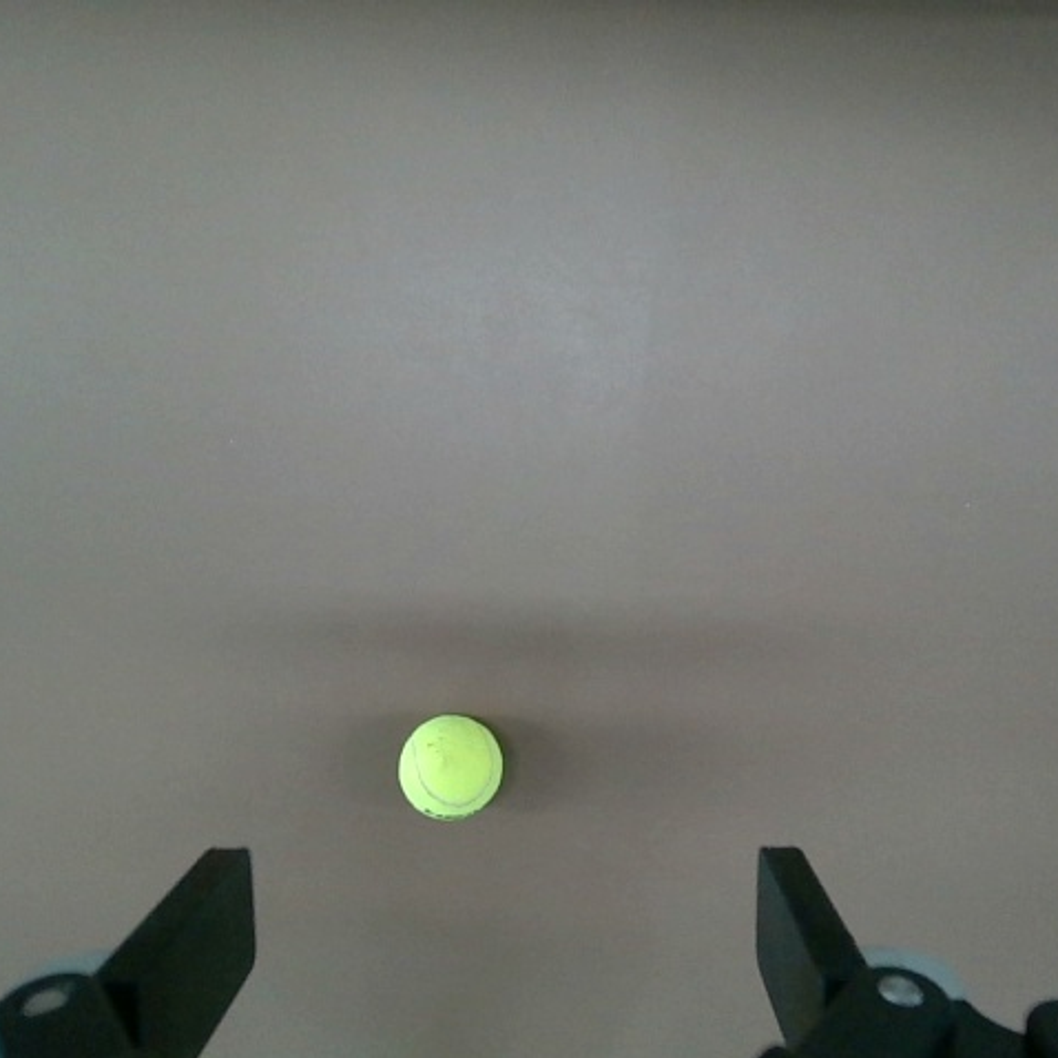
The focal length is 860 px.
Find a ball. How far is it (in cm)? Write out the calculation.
Pixel: (450, 764)
Endpoints: (450, 716), (450, 820)
Apparent span = 820 - 716 = 104 px
Actual span: about 6.4 cm
Distance = focal length * actual span / apparent span = 860 * 6.4 / 104 = 52.9 cm
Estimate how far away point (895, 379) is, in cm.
56.0
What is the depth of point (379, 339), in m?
0.557
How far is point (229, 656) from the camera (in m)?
0.578
